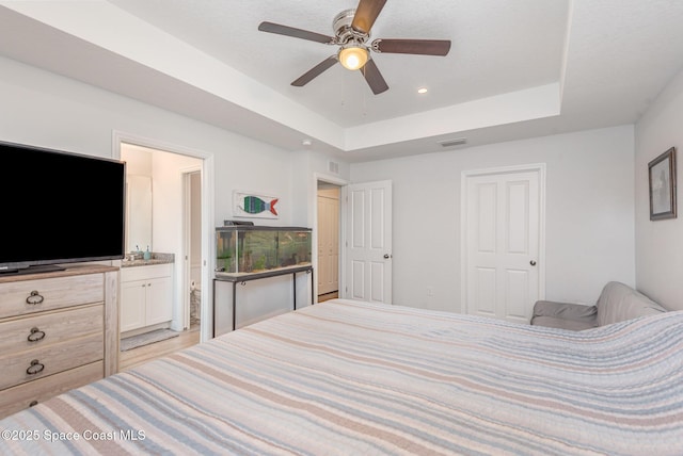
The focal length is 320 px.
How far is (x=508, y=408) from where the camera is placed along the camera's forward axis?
39.0 inches

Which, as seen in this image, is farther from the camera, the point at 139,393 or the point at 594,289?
the point at 594,289

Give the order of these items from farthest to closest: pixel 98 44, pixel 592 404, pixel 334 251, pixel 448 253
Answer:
pixel 334 251 → pixel 448 253 → pixel 98 44 → pixel 592 404

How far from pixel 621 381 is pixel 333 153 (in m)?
3.82

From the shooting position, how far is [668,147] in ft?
7.64

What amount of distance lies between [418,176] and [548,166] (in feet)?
4.98

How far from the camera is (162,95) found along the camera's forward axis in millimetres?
2572

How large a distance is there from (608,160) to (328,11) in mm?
3230

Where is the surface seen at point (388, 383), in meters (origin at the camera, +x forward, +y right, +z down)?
(1.16, 0.17, 0.56)

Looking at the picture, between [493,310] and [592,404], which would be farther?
[493,310]

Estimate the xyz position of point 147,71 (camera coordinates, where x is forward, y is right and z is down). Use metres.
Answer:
(2.21, -1.33, -1.08)

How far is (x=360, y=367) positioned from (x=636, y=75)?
8.85 feet

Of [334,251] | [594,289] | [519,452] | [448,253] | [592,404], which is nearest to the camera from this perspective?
[519,452]

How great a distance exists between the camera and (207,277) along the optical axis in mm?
3295

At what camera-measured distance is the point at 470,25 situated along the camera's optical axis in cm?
214

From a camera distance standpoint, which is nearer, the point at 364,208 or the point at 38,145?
the point at 38,145

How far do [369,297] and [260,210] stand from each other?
82.1 inches

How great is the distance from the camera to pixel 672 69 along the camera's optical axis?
212cm

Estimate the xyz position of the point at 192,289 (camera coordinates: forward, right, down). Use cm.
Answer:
(422, -196, 81)

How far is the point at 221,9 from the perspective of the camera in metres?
2.01

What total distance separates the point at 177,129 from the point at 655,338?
351 centimetres

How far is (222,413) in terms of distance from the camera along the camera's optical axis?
966 millimetres

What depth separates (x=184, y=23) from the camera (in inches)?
85.0
